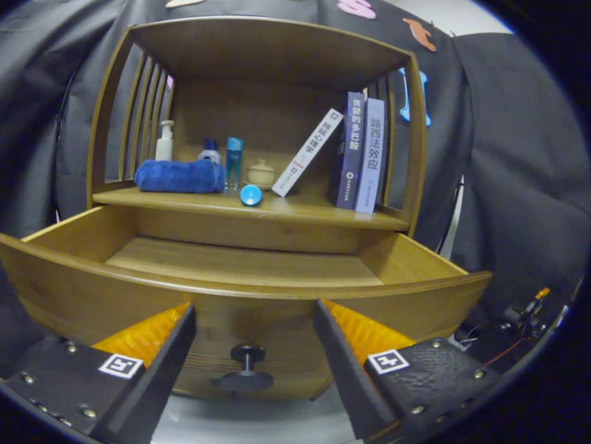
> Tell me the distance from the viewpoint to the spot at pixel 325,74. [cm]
Roughly 49.1 cm from the viewpoint.
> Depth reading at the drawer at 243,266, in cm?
I'd say 39.2 cm.
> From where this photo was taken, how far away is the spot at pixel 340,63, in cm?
Somewhere near 41.5 cm.
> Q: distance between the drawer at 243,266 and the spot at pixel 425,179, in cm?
Roughly 79.6 cm.
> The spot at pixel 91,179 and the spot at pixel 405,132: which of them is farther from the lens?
Farther: the spot at pixel 405,132
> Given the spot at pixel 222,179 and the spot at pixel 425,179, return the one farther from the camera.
The spot at pixel 425,179, it's more distant.
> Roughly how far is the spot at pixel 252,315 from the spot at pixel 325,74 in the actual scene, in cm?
It comes to 62.1 cm.
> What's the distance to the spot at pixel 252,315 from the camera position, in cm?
Looks like 14.1 cm.
